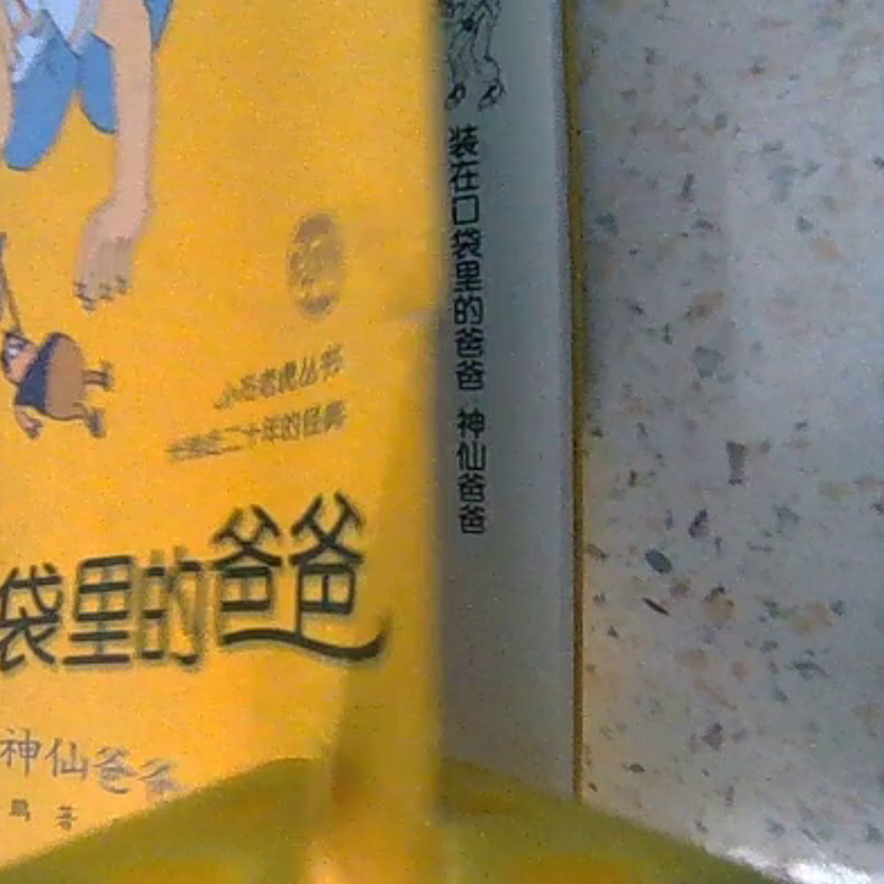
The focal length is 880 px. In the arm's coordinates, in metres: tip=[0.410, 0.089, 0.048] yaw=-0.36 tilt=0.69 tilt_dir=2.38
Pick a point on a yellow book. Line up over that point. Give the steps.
Yellow book: at (95, 185)
Where the gripper would land: (365, 803)
Gap right in the picture: about -0.052 m
Gap up in the picture: about 0.067 m
Picture right, in the arm's axes = (cos(yaw), sin(yaw)) = (cos(-0.36), sin(-0.36)) = (0.936, -0.352)
Picture up, in the arm's axes = (-sin(yaw), cos(yaw)) = (0.352, 0.936)
Move = gap right * picture right + gap up * picture up = -0.052 * (0.936, -0.352) + 0.067 * (0.352, 0.936) = (-0.025, 0.081) m
New position = tip + move = (0.410, 0.089) + (-0.025, 0.081) = (0.385, 0.170) m
Distance to move = sqrt((-0.025)^2 + 0.081^2) = 0.085 m
Lined up already (within 0.02 m)? 0.085 >= 0.02, so no
